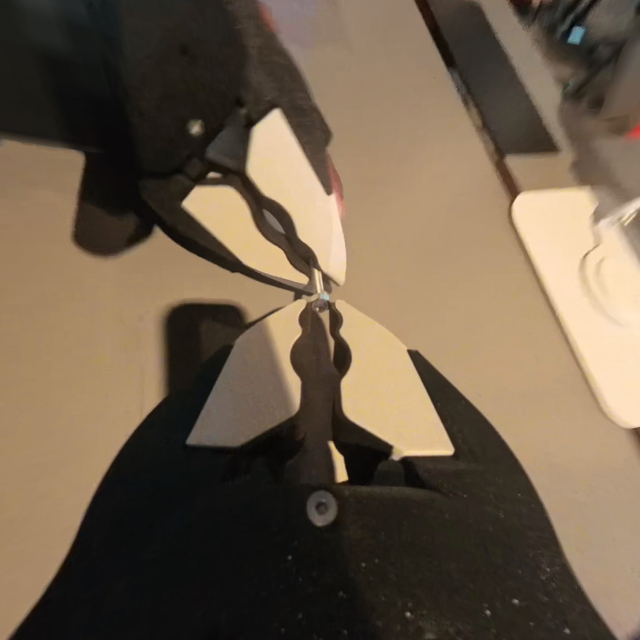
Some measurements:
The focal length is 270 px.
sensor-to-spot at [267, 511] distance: 0.048 metres.
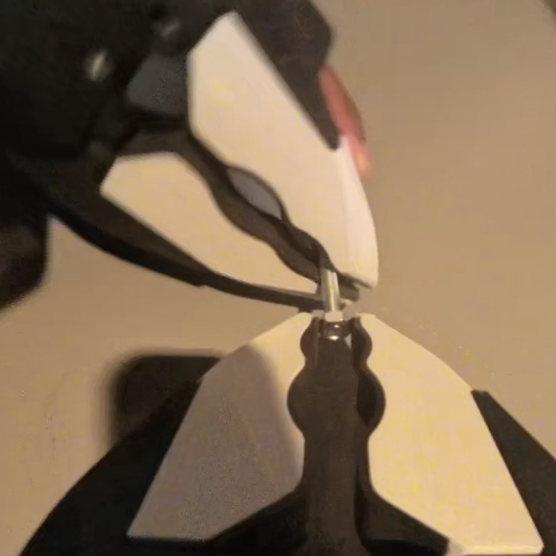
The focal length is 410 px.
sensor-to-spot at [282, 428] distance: 0.078 metres.
